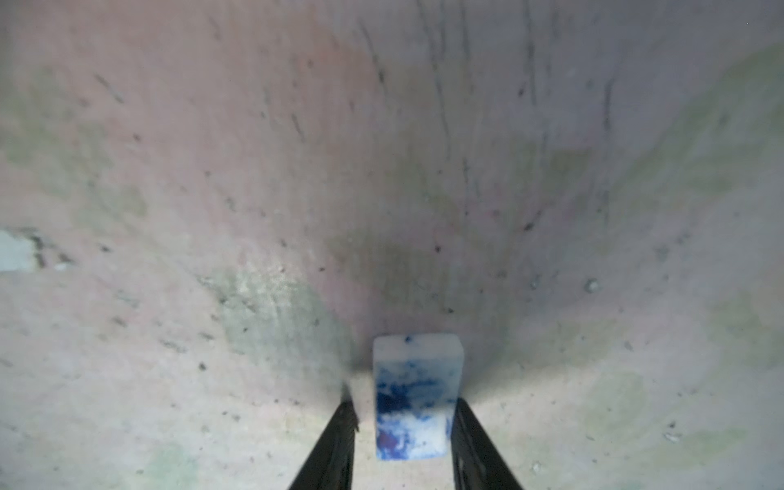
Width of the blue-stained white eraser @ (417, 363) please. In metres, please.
0.024 metres
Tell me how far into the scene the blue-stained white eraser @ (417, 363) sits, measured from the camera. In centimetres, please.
7.6 centimetres
